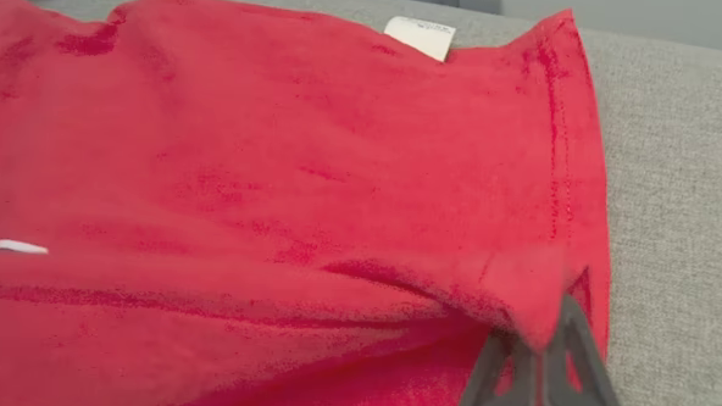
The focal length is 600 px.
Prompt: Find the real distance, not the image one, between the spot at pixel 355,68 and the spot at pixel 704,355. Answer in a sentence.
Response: I get 6 inches.

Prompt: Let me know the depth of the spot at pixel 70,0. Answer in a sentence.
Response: Its depth is about 13 inches.

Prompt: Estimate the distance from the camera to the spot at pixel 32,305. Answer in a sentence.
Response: Its depth is about 6 inches.

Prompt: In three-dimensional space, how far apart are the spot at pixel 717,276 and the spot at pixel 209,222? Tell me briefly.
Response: 6 inches

